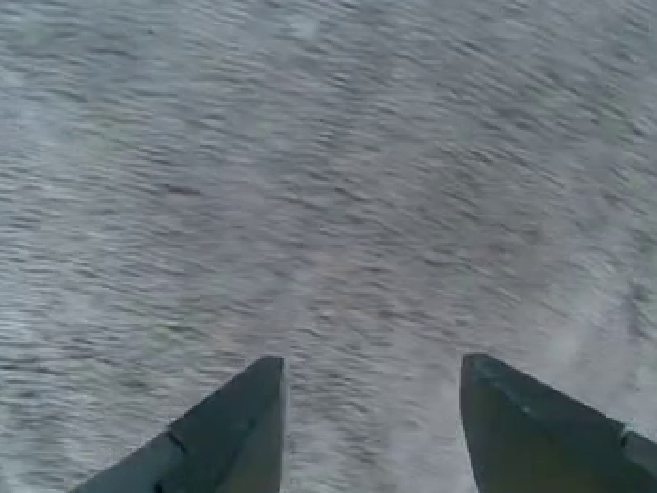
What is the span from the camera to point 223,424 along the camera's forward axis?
0.073 metres

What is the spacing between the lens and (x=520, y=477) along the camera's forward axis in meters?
0.080

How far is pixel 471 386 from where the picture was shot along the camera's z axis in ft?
0.327

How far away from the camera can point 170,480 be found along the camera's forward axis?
6.0 centimetres

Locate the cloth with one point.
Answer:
[281,125]

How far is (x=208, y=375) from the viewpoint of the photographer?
6.75 inches

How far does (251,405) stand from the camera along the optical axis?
0.260 feet

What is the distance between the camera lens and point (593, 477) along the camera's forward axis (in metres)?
0.064
